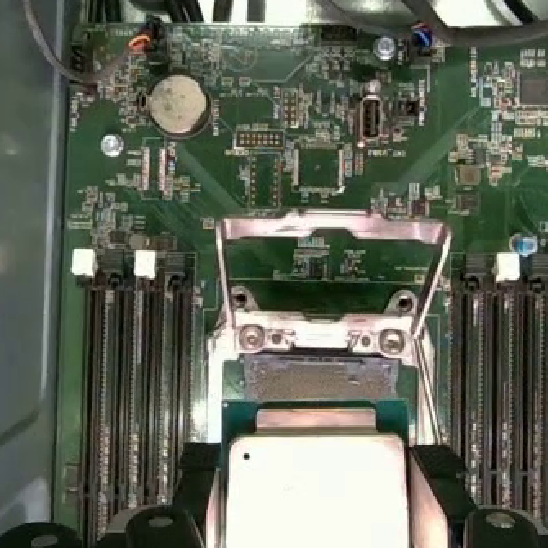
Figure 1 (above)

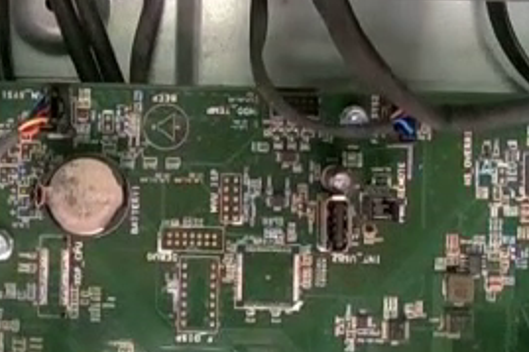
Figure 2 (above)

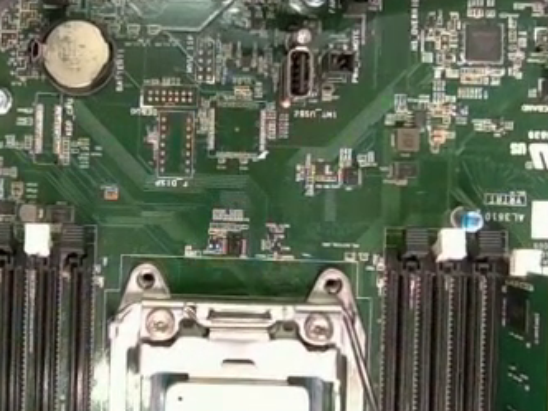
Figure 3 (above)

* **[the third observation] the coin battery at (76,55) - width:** 2.1 cm
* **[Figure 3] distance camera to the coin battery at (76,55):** 19.2 cm
